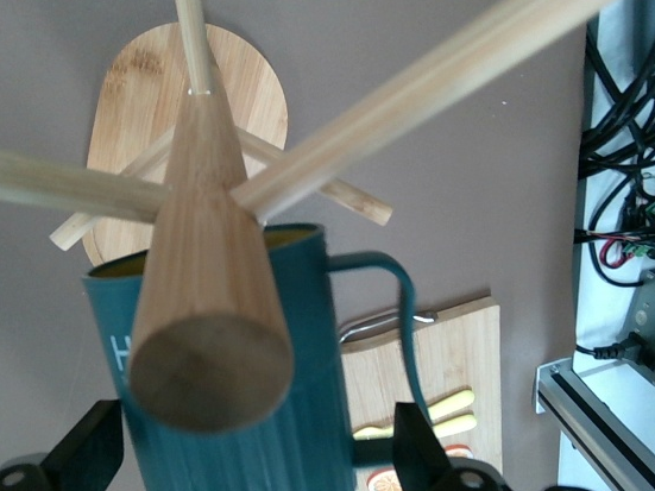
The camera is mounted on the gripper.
What is the distance that the fingertips are from the cup located at [276, 476]?
[A] 0.06 meters
[B] 0.04 meters
[B] 0.04 meters

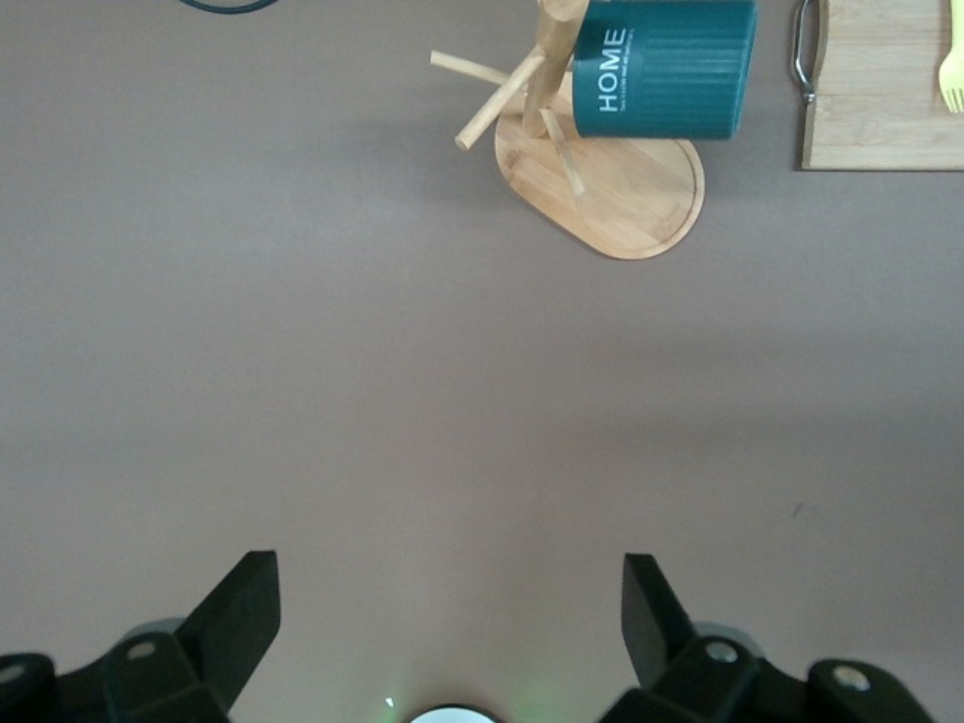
What is the distance that the fingertips are from the teal ribbed cup located at [660, 67]?
[A] 0.65 meters
[B] 0.15 meters
[C] 0.31 meters
[D] 0.07 meters
[C] 0.31 meters

